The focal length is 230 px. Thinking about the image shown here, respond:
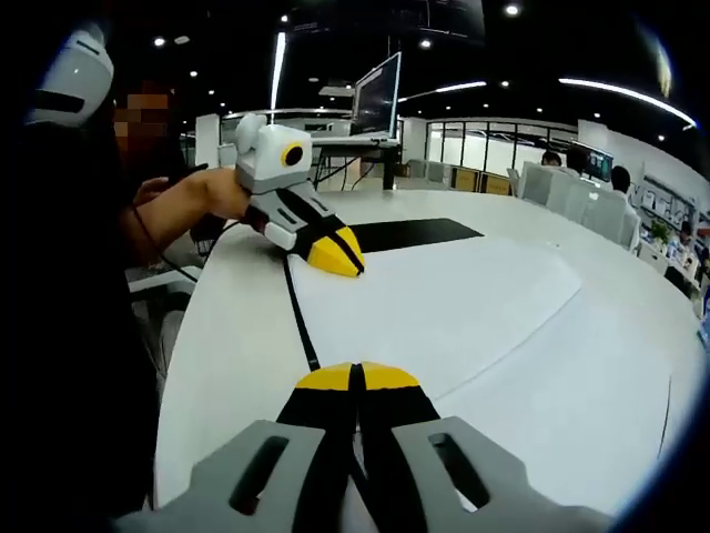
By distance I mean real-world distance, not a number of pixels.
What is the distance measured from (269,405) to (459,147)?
674.4 centimetres

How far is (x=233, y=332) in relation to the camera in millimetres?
148

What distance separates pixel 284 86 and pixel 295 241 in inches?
226.09

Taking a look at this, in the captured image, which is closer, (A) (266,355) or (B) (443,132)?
(A) (266,355)

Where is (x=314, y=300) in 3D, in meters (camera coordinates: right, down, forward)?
(-0.034, 0.030, 0.185)

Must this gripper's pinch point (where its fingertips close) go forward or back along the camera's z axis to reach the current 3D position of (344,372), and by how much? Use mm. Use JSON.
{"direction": "back", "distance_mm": 26}

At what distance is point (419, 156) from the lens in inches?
228.91

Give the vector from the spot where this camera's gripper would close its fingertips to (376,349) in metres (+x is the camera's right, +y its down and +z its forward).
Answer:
(0.002, -0.001, 0.012)

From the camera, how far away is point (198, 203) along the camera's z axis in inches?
9.06

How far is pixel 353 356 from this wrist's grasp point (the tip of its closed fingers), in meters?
0.014

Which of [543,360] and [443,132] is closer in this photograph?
[543,360]

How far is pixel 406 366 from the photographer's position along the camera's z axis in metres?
0.126

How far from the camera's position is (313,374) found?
0.099m

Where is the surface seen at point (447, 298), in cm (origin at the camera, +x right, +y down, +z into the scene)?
(8.1, 3.1, 19.3)

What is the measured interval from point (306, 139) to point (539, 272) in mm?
328

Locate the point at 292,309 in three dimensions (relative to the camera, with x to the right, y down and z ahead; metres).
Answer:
(-0.051, 0.037, 0.178)

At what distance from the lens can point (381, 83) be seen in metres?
0.495

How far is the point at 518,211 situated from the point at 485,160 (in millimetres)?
5703

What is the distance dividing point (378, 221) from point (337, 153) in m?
0.281

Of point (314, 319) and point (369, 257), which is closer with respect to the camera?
point (314, 319)

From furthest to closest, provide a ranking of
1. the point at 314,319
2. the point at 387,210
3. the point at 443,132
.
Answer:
the point at 443,132
the point at 387,210
the point at 314,319

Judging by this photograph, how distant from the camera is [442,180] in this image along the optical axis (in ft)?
18.622

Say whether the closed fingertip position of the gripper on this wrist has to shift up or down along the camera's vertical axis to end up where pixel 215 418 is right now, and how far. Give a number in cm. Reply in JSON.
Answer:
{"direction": "down", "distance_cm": 2.7}

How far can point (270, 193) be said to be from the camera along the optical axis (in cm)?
23.0

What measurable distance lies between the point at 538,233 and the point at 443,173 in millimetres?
5992

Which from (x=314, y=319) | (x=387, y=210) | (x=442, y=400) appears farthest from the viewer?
(x=387, y=210)

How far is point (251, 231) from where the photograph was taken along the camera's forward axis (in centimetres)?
34.3
